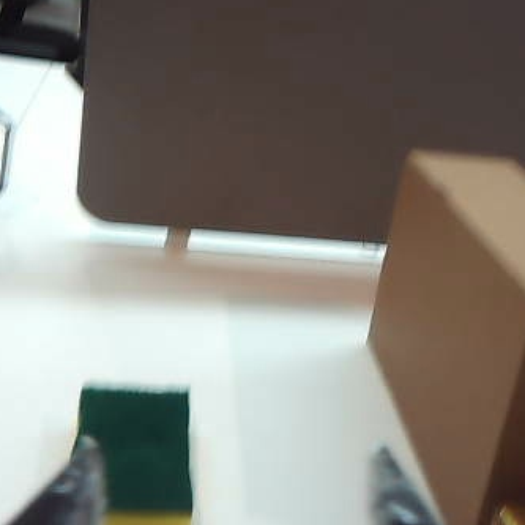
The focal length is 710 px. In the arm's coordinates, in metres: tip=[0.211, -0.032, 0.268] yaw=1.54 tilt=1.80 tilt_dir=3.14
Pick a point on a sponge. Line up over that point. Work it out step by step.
Sponge: at (137, 470)
Spot straight below the gripper: below the picture
Error right in the picture ≈ -0.060 m
Error up in the picture ≈ 0.265 m
Picture right, in the arm's axes = (cos(yaw), sin(yaw)) = (cos(1.54), sin(1.54)) = (0.031, 1.000)
Picture up, in the arm's axes = (-sin(yaw), cos(yaw)) = (-1.000, 0.031)
Move = error right × picture right + error up × picture up = -0.060 × (0.031, 1.000) + 0.265 × (-1.000, 0.031) = (-0.267, -0.052) m
New position = tip + move = (0.211, -0.032) + (-0.267, -0.052) = (-0.056, -0.084) m
Distance to move = √((-0.267)² + (-0.052)²) = 0.272 m
Lined up already (within 0.02 m)? 0.272 ≥ 0.02, so no
